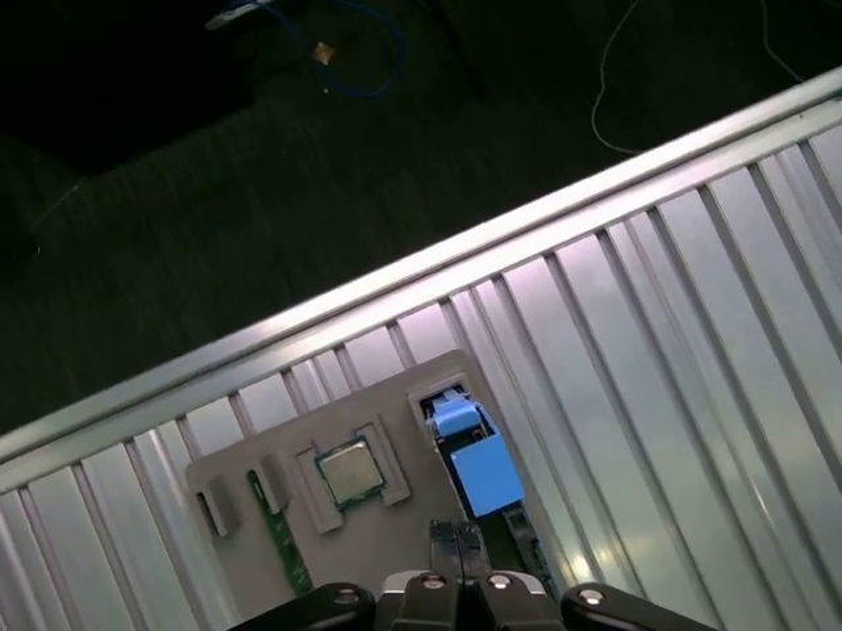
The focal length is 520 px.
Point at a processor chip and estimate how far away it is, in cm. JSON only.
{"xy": [349, 469], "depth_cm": 33.2}
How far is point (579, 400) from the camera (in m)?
0.354
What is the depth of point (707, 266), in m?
0.358
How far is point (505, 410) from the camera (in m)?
0.354
